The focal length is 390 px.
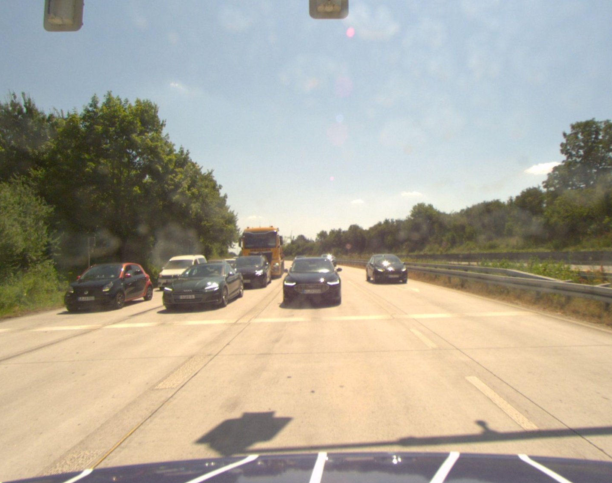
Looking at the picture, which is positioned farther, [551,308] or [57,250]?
[57,250]

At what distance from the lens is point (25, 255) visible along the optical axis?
18043 millimetres

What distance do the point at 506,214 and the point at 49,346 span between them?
5176 cm

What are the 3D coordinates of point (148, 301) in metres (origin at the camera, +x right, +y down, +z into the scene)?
(-6.10, 2.39, 15.42)

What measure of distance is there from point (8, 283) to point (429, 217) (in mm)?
64286

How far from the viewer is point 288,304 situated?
11.8m

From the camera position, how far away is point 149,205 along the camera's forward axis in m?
25.0

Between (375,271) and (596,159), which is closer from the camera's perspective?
(375,271)

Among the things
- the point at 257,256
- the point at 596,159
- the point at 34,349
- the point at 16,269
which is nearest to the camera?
the point at 34,349

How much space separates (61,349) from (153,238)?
2506 centimetres

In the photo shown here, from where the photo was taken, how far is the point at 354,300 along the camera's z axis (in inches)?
536

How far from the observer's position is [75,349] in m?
7.82

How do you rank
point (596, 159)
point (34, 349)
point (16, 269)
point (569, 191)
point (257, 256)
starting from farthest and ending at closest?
point (596, 159) → point (569, 191) → point (257, 256) → point (16, 269) → point (34, 349)

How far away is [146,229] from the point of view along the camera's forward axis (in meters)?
27.8

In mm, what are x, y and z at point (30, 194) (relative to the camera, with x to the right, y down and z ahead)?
(-14321, -2371, 21177)

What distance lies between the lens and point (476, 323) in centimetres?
871

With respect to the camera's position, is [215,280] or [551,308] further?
[215,280]

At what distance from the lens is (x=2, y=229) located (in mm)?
16422

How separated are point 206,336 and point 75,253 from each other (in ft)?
57.8

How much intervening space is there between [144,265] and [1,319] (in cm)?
1624

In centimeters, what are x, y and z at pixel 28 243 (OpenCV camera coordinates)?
(-1262, 13, 1849)

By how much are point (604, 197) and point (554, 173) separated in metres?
6.73

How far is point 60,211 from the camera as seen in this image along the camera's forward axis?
23.5m
